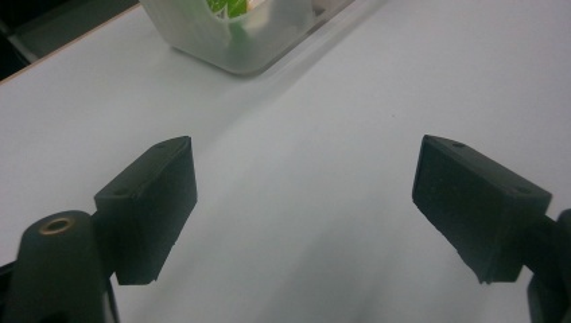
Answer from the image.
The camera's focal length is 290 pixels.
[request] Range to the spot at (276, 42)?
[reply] It's 22.8 cm away.
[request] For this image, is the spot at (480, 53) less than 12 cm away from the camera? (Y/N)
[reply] N.
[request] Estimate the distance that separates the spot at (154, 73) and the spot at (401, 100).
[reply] I get 21.5 cm.
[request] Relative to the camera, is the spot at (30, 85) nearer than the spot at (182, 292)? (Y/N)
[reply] N.
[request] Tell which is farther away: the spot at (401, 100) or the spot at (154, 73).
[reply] It would be the spot at (154, 73).
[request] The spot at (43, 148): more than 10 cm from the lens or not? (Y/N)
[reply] Y.
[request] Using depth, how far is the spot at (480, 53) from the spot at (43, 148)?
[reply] I get 33.6 cm.
